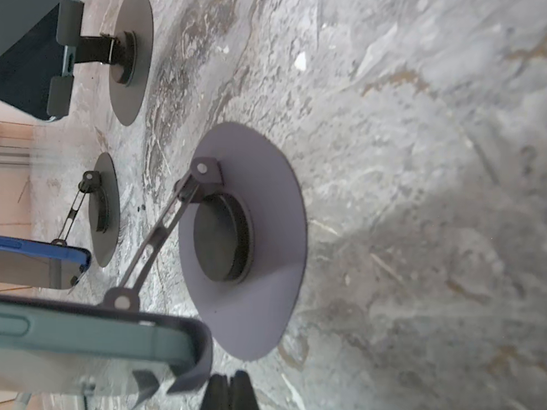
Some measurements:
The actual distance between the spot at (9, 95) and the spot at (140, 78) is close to 8 cm.
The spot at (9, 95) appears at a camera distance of 19 cm.
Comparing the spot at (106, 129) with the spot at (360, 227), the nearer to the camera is the spot at (360, 227).
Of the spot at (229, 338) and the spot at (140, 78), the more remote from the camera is the spot at (140, 78).
